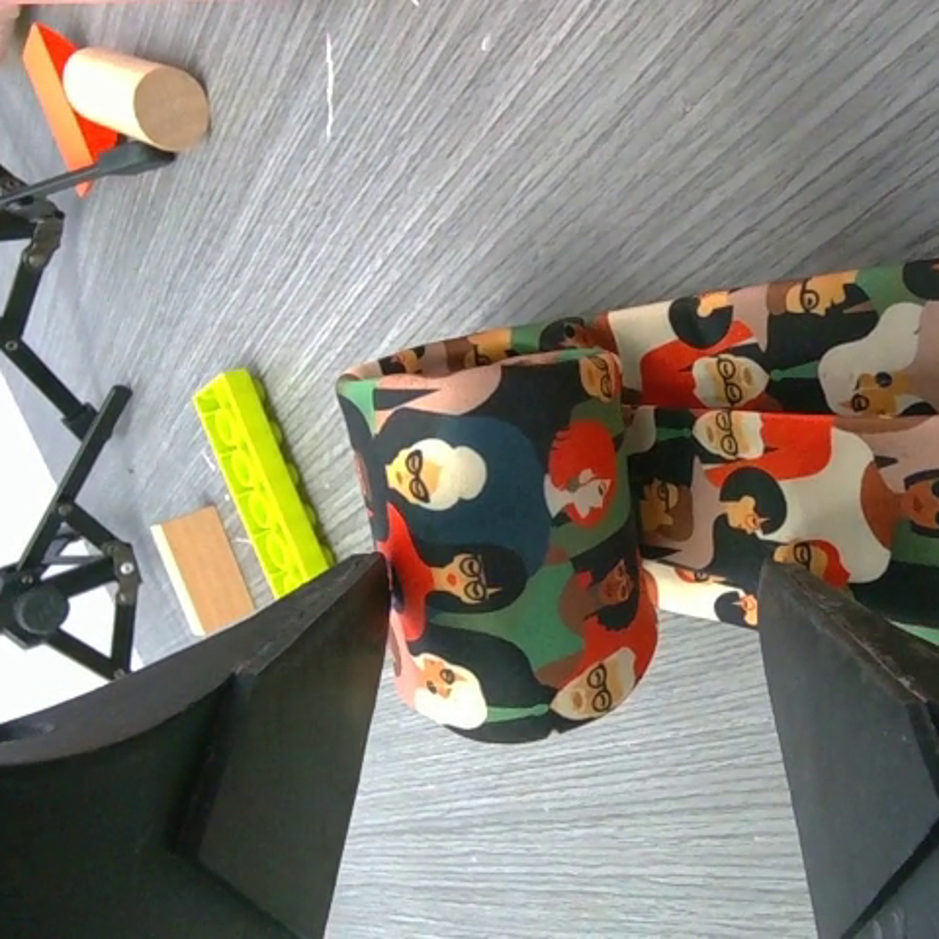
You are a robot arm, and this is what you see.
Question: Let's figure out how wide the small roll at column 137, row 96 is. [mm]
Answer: I'd say 24 millimetres.

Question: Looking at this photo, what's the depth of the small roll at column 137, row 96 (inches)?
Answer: It's 9.7 inches away.

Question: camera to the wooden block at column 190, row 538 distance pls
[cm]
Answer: About 35.5 centimetres from the camera.

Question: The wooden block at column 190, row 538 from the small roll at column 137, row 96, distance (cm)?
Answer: About 17.9 centimetres apart.

